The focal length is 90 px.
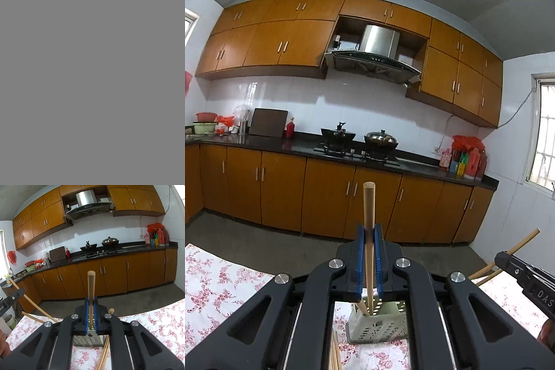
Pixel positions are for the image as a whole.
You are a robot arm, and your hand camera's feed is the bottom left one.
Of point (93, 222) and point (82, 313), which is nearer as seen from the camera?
point (82, 313)

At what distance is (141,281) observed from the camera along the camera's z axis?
136.6 cm

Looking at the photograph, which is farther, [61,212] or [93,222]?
[93,222]

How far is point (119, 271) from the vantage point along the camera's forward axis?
52.86 inches

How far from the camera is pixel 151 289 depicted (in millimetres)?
1399

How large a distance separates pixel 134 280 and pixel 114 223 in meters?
1.20

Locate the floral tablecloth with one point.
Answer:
[169,324]

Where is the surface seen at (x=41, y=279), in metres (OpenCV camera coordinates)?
(-1.043, 0.032, 1.570)

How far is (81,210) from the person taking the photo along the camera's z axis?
1145 mm

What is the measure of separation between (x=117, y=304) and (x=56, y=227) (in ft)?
5.93

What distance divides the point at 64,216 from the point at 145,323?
1776 millimetres

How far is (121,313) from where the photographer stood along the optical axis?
1.14m

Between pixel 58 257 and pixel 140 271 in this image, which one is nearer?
pixel 140 271

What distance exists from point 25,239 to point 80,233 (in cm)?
133.8

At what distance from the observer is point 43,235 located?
1.59 meters

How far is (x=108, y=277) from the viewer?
55.43 inches

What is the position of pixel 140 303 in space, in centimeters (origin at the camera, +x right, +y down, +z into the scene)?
(76.4, 40.9, 119.2)

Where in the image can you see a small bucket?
[10, 322]

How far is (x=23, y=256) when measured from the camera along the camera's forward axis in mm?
1913
